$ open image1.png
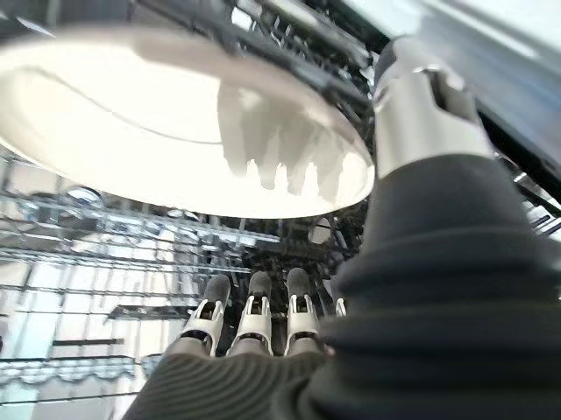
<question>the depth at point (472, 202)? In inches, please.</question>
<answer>2.1</answer>
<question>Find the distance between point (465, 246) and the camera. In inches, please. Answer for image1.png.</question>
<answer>1.8</answer>
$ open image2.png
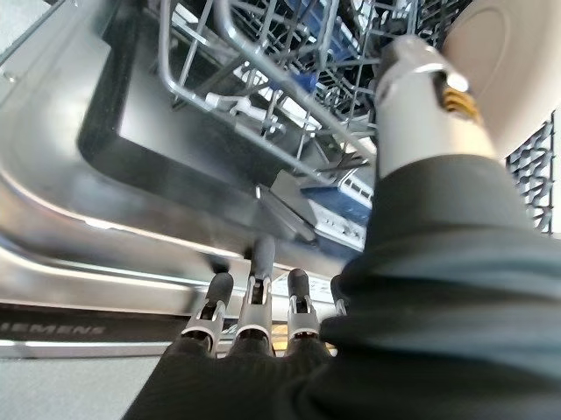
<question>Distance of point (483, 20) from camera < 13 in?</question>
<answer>yes</answer>
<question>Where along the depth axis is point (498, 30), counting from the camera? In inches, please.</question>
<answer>8.1</answer>
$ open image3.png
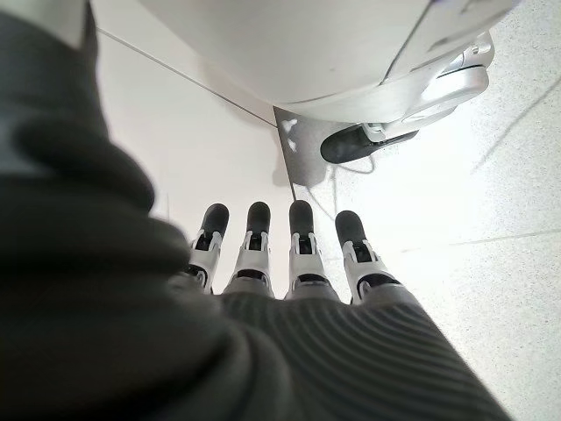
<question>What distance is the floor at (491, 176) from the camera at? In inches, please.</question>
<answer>17.9</answer>
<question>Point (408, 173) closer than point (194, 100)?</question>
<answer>no</answer>
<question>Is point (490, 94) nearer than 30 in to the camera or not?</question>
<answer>yes</answer>
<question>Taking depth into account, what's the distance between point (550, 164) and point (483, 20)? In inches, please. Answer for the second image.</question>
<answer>7.9</answer>
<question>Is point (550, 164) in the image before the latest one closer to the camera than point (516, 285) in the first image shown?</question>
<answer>no</answer>
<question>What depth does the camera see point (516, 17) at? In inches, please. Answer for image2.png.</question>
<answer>7.6</answer>
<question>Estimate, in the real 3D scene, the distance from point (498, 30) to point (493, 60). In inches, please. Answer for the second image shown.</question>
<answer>1.0</answer>
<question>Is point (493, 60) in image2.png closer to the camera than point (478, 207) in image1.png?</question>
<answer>no</answer>
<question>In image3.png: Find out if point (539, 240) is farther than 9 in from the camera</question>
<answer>yes</answer>
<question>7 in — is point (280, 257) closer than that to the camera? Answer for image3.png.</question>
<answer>no</answer>
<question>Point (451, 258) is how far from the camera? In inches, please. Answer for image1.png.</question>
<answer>1.8</answer>
